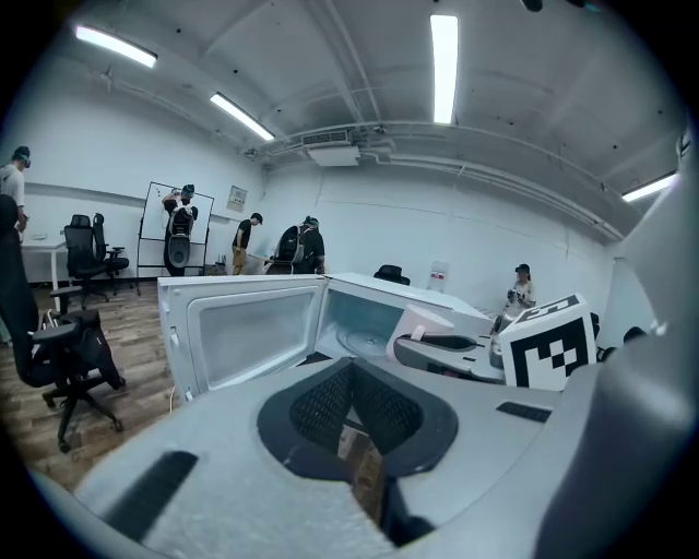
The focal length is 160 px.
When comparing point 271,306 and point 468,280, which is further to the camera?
point 468,280

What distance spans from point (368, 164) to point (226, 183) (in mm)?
3111

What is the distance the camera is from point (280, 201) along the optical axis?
362.2 centimetres

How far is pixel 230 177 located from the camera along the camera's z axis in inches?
114.66

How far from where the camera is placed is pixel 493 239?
2183mm

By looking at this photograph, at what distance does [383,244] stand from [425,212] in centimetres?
91.0

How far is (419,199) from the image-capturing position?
8.540 ft

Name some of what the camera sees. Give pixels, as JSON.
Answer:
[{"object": "whiteboard", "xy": [157, 218]}]

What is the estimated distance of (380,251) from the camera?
112.39 inches

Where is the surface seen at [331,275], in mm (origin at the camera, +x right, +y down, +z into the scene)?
(-52, -4, 473)

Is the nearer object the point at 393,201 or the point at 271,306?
the point at 271,306

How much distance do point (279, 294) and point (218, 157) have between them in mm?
4257

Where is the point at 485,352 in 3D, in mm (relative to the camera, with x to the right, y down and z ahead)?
(131, 72, 124)

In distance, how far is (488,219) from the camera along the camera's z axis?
2197mm

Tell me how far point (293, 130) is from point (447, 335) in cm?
402.4

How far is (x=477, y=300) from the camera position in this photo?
2.28 metres

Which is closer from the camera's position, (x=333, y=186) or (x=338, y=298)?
(x=338, y=298)

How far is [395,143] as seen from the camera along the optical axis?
92.90 inches
